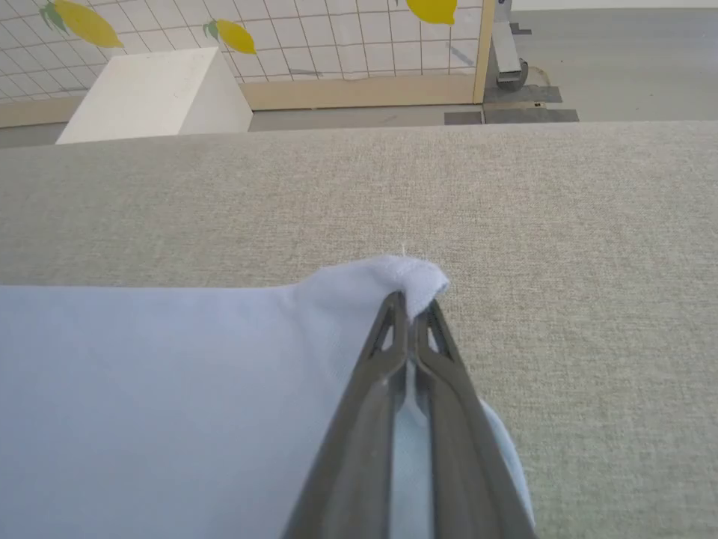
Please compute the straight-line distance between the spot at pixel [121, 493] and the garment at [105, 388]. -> 4.1cm
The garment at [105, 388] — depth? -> 15.4cm
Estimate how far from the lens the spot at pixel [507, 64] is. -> 64.1cm
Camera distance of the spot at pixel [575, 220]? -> 16.3cm
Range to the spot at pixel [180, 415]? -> 14.4cm
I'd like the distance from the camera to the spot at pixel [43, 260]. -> 19.9cm
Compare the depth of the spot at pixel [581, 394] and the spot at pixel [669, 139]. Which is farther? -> The spot at pixel [669, 139]
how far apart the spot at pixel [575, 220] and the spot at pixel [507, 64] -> 61.5cm
